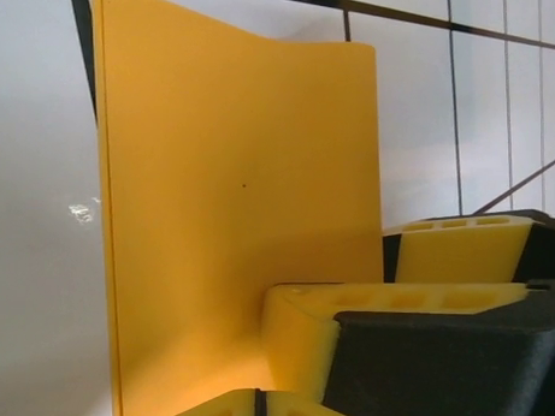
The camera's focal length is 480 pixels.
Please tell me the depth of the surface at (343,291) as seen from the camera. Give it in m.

0.111 meters.

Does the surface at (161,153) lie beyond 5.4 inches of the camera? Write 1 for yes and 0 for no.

0

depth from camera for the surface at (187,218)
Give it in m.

0.112 meters.

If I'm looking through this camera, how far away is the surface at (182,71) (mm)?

111 millimeters.

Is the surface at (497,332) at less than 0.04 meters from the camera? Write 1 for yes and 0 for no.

0

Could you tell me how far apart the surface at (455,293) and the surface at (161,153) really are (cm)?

6.9 centimeters.

